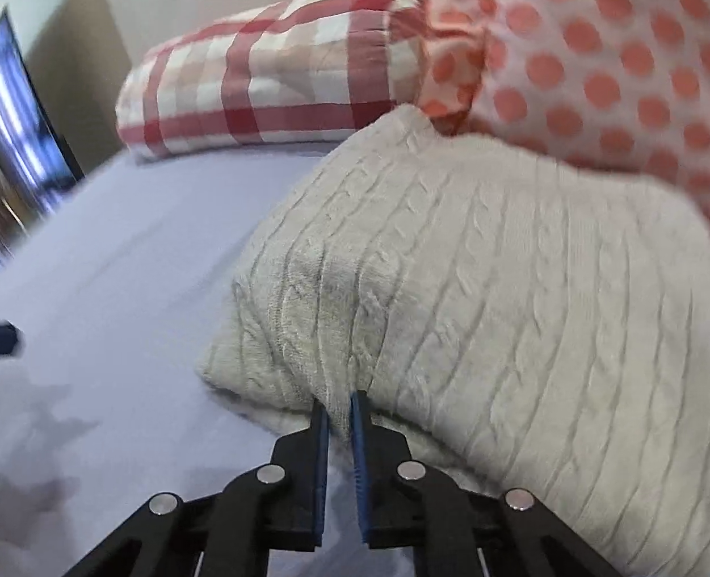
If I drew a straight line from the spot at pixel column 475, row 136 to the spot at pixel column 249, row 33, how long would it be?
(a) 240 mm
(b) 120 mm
a
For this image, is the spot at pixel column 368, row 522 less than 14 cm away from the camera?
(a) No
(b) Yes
b
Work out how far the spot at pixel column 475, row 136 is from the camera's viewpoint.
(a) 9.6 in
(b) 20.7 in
a
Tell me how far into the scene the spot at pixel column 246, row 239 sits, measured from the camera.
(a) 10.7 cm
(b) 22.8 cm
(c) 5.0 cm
b
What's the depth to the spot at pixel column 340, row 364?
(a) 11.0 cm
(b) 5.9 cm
a
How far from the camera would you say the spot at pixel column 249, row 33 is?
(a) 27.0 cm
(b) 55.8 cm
a
